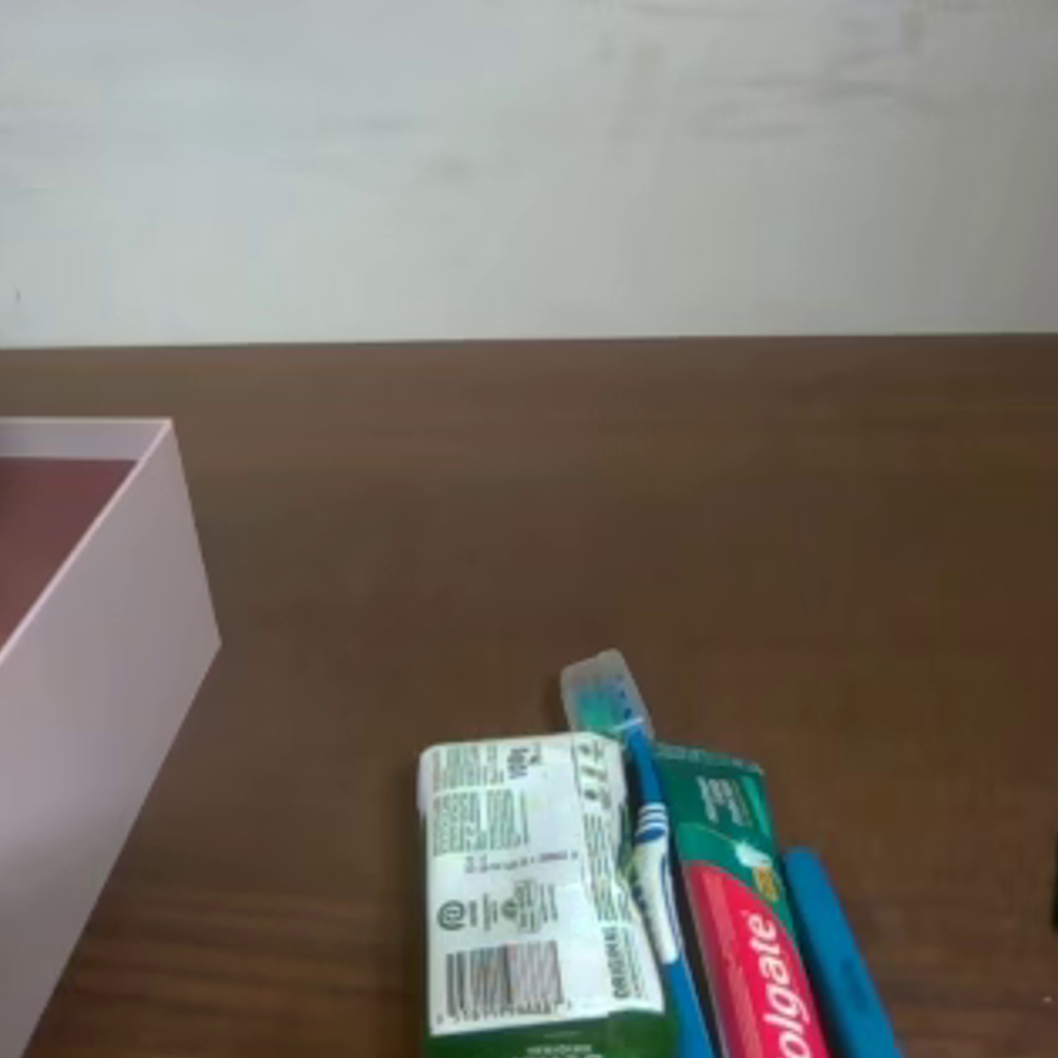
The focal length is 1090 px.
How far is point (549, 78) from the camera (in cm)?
55.9
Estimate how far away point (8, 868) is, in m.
0.26
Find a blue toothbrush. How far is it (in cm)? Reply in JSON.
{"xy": [602, 693], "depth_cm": 34.5}
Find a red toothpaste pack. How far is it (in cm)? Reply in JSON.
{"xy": [767, 1019], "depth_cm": 24.1}
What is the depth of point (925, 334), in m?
0.61
